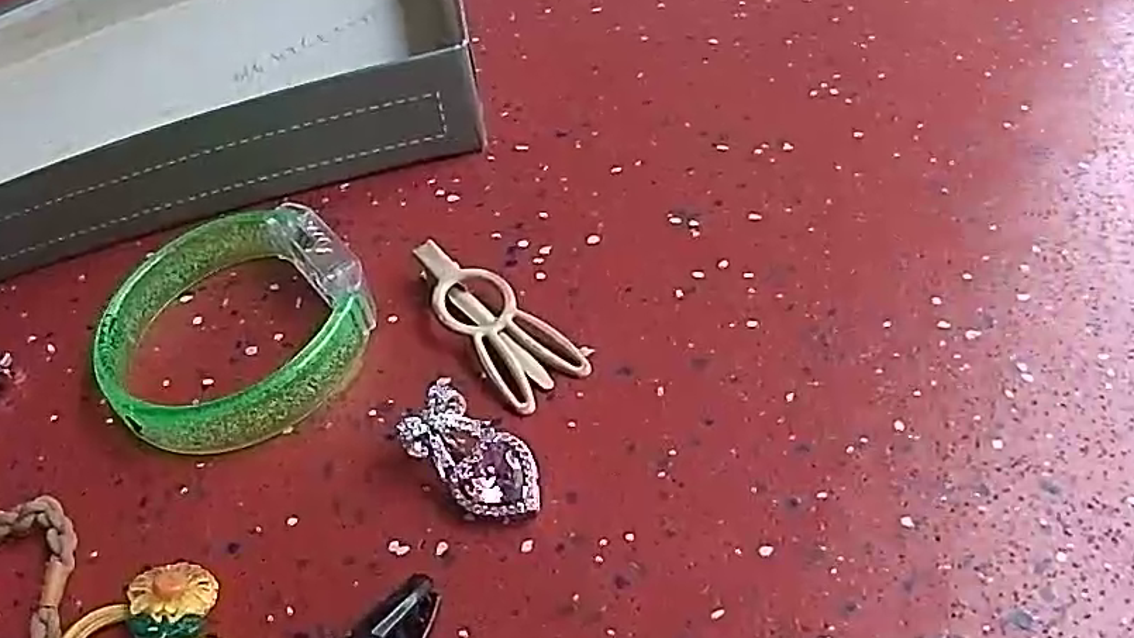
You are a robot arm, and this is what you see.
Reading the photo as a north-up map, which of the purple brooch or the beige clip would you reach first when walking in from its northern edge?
the beige clip

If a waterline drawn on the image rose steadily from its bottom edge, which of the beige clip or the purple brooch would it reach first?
the purple brooch

